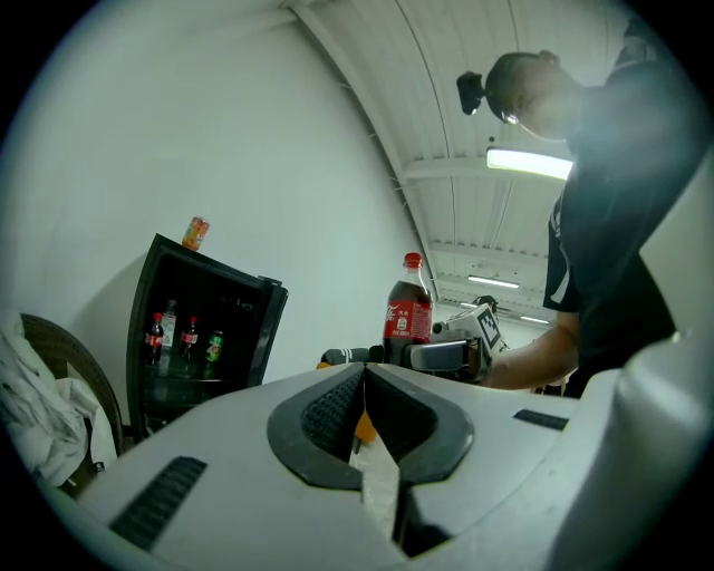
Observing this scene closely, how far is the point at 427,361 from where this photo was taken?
0.534 feet

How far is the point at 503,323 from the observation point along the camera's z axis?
4446 mm

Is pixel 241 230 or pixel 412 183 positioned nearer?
pixel 241 230

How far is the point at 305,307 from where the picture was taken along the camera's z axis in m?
1.145

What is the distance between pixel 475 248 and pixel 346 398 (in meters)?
3.514

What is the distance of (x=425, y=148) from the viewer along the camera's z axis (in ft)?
4.726

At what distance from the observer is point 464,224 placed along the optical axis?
2.323 meters

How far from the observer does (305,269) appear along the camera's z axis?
1.099m

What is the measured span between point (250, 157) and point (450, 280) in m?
4.703

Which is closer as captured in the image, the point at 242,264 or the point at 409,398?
the point at 409,398

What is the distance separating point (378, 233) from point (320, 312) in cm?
108.9

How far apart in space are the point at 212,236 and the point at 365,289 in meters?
1.420

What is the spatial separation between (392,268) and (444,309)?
13.482 feet

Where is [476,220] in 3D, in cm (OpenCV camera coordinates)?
(175.1, -95.5, 212.5)

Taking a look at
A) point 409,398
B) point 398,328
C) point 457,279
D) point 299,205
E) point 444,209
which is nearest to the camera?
point 409,398

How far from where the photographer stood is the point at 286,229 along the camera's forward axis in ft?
3.029

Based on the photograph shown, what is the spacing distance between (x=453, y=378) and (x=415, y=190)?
241.3cm

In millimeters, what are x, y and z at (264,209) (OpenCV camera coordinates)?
(-503, -401, 786)

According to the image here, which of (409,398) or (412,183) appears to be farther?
(412,183)

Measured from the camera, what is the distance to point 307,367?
123.4 centimetres

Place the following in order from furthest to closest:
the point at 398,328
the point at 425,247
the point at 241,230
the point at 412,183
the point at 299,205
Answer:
the point at 425,247, the point at 412,183, the point at 299,205, the point at 241,230, the point at 398,328

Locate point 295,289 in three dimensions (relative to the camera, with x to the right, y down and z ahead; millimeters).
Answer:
(-417, 34, 1052)

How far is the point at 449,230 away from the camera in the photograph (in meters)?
2.611
